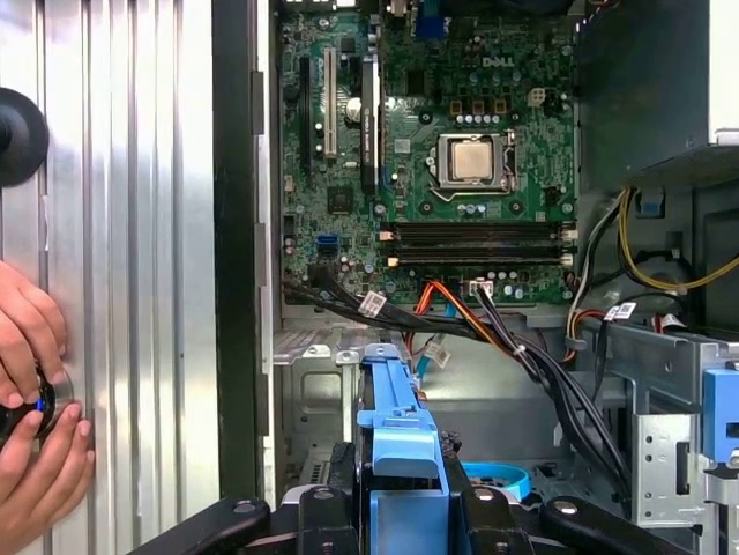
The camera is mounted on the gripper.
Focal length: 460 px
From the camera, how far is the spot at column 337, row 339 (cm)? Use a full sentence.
The estimated depth of the spot at column 337, row 339 from the camera is 31.2 centimeters.

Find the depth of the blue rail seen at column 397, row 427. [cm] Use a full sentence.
Looking through the camera, the blue rail seen at column 397, row 427 is about 12.7 centimeters away.

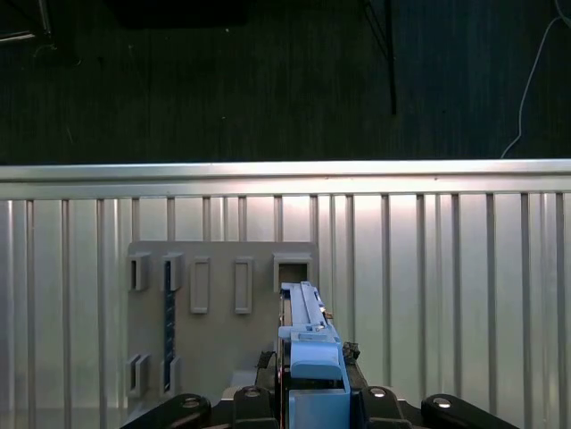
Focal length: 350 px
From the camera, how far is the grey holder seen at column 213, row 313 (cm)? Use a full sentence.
The estimated depth of the grey holder seen at column 213, row 313 from the camera is 38.0 centimeters.

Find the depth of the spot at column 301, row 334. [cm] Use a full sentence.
Looking through the camera, the spot at column 301, row 334 is about 14.2 centimeters away.

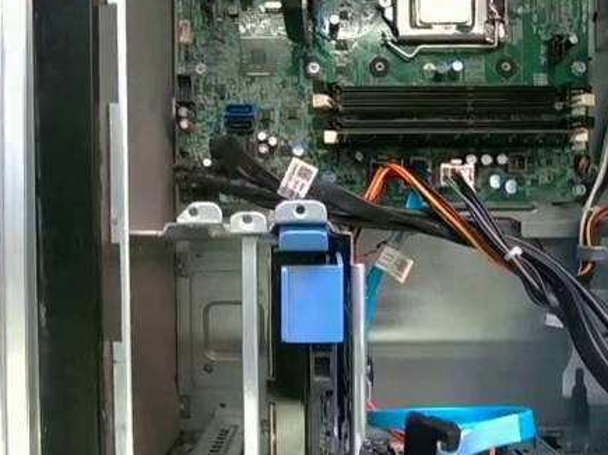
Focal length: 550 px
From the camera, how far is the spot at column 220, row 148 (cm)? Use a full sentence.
The estimated depth of the spot at column 220, row 148 from the camera is 28.8 centimeters.

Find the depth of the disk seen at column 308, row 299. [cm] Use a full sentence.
Looking through the camera, the disk seen at column 308, row 299 is about 18.6 centimeters away.

